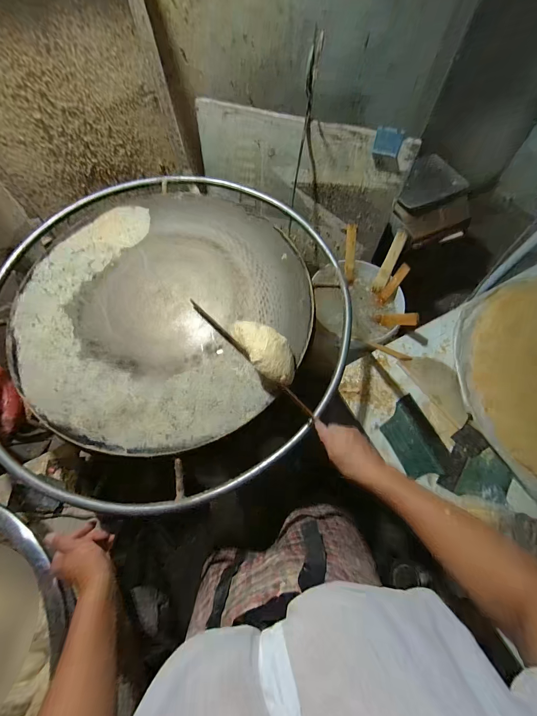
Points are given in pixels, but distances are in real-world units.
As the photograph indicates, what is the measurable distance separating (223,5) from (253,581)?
3.983 ft

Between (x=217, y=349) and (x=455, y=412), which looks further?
(x=455, y=412)

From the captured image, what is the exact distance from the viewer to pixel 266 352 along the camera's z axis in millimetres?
528

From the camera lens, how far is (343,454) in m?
0.475

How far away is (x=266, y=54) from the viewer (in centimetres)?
83.5

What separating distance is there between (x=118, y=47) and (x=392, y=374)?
3.341 feet

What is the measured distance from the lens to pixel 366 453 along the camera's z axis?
471mm

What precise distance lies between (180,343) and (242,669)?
0.485 meters

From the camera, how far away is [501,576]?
305 millimetres

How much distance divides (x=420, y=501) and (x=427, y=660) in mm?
204

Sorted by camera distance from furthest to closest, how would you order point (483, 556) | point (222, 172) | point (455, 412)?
1. point (222, 172)
2. point (455, 412)
3. point (483, 556)

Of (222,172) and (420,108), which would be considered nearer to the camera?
(222,172)

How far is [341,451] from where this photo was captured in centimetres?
47.9

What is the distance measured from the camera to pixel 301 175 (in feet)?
2.904

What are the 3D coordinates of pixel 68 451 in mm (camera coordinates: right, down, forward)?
(-477, 224, 706)

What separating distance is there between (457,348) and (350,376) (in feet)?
0.980

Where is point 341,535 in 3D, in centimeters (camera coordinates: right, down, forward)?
(15.0, 36.7, 61.0)

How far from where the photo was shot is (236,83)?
851 mm

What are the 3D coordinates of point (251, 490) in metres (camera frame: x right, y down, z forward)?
(-0.070, 0.557, 1.241)

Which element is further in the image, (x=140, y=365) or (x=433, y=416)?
(x=433, y=416)

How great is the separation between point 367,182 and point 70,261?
0.814 meters

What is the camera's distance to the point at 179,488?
0.514 meters

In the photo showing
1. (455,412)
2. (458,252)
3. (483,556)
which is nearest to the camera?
(483,556)
